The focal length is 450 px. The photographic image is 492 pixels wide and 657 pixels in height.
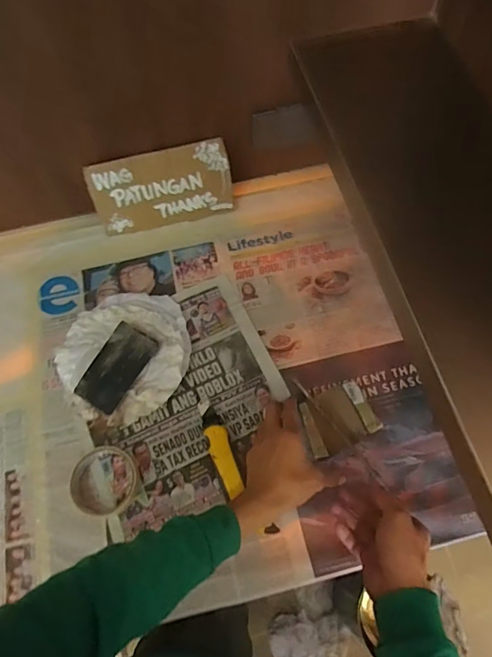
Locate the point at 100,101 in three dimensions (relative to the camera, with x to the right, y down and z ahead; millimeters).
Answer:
(-205, -319, 629)

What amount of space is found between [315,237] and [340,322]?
154mm

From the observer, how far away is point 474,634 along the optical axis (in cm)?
120.6

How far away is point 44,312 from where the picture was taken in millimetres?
685

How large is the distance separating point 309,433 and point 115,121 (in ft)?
1.704

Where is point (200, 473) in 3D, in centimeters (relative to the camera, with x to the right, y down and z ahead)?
(-5.9, 18.9, 59.3)

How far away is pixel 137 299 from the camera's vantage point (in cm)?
68.2

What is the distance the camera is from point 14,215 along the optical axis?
765 millimetres

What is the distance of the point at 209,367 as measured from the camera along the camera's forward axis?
2.136 ft

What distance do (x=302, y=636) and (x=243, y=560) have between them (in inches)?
17.29

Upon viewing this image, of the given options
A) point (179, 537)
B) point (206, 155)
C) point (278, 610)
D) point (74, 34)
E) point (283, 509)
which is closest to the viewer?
point (179, 537)

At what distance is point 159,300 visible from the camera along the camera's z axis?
685mm

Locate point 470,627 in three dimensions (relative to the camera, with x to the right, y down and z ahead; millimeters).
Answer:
(591, 784, 1211)

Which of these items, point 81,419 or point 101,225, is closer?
point 81,419

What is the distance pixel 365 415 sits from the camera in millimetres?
603

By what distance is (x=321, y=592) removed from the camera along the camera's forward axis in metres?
0.925

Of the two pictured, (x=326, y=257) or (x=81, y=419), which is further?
(x=326, y=257)

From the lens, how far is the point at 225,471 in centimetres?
57.7

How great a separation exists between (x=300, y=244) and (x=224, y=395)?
0.279 meters

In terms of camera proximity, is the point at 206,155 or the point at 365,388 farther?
the point at 206,155

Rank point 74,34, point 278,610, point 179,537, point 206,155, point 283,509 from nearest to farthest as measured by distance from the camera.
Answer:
1. point 179,537
2. point 283,509
3. point 74,34
4. point 206,155
5. point 278,610

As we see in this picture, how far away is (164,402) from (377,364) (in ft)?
1.001

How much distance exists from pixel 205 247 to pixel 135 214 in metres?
0.129
